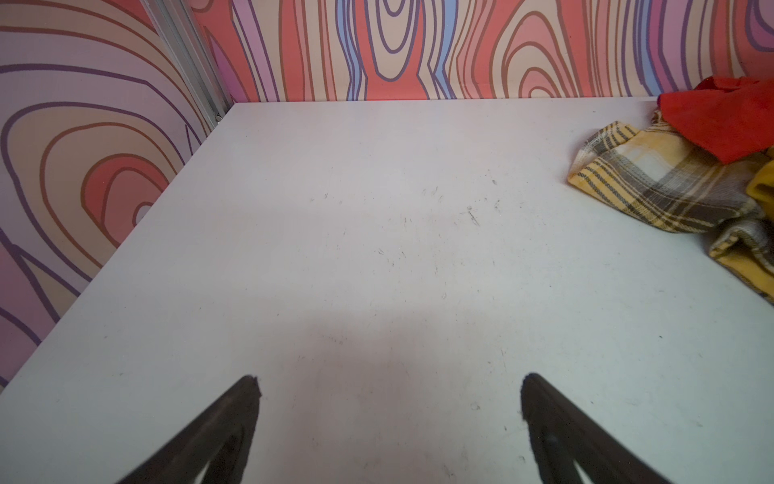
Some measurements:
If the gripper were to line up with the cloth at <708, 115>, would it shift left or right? right
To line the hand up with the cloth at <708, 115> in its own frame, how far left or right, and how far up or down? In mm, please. 291 mm to the right, 71 mm up
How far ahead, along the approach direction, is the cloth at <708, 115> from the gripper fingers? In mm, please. 199 mm
